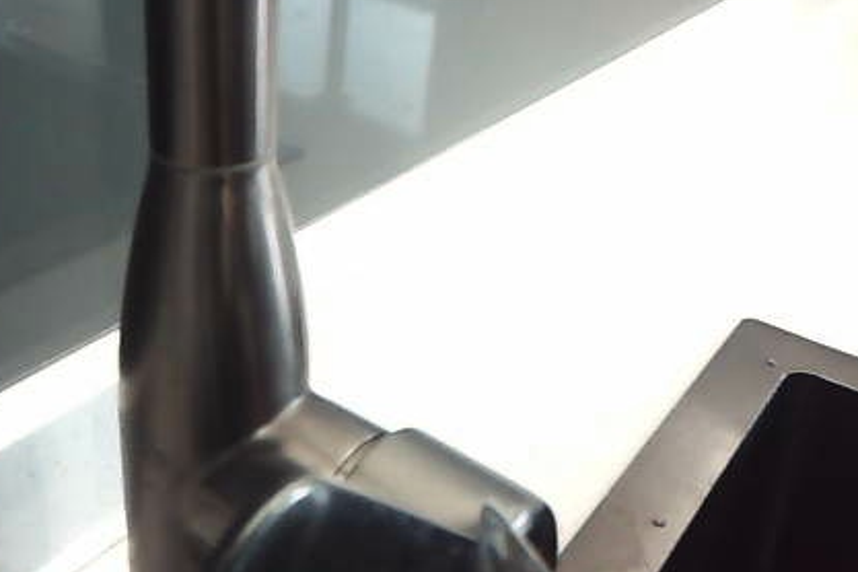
1. What advance is still needed to bring the fingertips level with the faucet seen at column 272, row 482 (inches)? Format: JSON
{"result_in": 2.4}
2. aim check on the faucet seen at column 272, row 482, tolerance 1.4 inches
Format: JSON
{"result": false}
